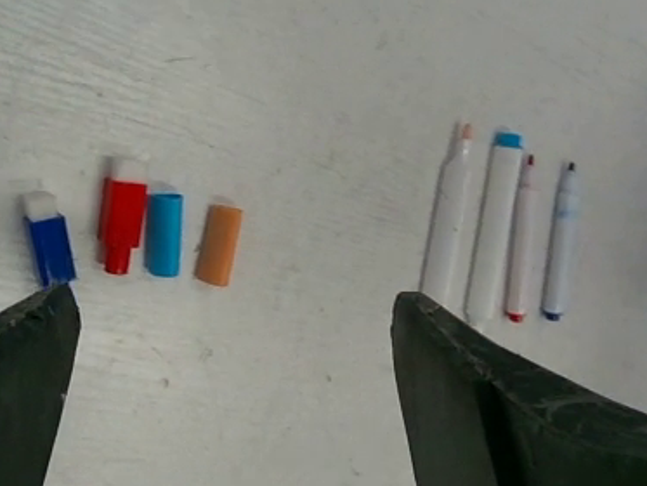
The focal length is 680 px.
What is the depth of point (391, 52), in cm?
29.5
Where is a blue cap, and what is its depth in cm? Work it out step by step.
Location: (167, 205)
Edge pixels: (161, 276), (164, 193)
Span in pixels = √((164 - 161)² + (276 - 193)²) = 83 px
Real span ≈ 3.1 cm
Depth = focal length × real span / span in pixels = 680 × 3.1 / 83 = 25.4 cm
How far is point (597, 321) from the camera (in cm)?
40.8
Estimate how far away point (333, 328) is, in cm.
30.9
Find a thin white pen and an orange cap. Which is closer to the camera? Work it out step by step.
Thin white pen: at (529, 195), depth ≈ 34.8 cm
Orange cap: at (224, 221), depth ≈ 26.4 cm
Comparison: 26.4 < 34.8
Closer to the camera: orange cap
